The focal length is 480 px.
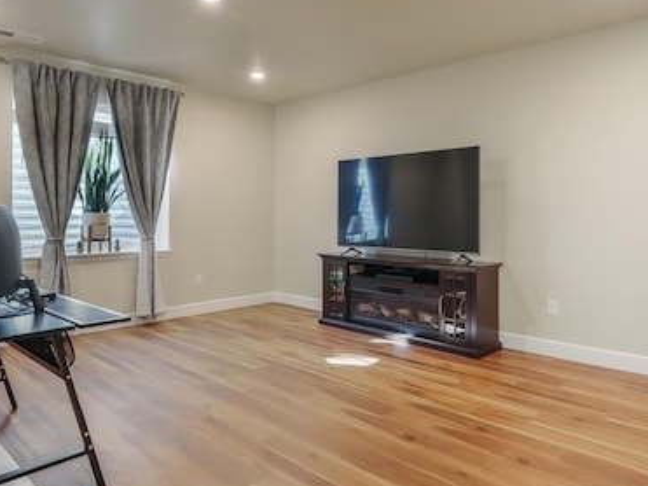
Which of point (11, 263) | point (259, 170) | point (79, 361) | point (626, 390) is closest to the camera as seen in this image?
point (11, 263)

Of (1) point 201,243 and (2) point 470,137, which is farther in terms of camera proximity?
(1) point 201,243

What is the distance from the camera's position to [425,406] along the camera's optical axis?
3.01 meters

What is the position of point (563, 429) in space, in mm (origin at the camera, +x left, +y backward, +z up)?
(-1303, -2690, -1004)

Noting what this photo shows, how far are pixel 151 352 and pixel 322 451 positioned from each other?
2.25 meters

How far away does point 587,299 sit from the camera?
382cm

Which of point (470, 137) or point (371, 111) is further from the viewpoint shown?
point (371, 111)

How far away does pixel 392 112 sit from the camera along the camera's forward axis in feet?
16.6

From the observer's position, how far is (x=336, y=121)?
5.59m

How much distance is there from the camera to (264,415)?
289 cm

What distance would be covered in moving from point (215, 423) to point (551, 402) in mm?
2033

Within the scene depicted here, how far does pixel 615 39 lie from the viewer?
357cm

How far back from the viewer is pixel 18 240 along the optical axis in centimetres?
233

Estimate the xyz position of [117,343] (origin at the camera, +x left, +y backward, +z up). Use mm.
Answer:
(1867, -4443, -895)

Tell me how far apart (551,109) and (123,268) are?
4353 mm

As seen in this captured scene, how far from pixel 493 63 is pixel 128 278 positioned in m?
4.18

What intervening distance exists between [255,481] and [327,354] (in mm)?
1937

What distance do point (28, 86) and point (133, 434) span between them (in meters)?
3.26

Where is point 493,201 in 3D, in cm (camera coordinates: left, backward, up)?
(-152, -430, 38)

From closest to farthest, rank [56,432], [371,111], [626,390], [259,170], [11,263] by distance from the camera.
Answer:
1. [11,263]
2. [56,432]
3. [626,390]
4. [371,111]
5. [259,170]

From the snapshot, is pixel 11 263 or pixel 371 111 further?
pixel 371 111

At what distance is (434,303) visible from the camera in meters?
4.35

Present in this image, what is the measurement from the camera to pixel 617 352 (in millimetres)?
3693
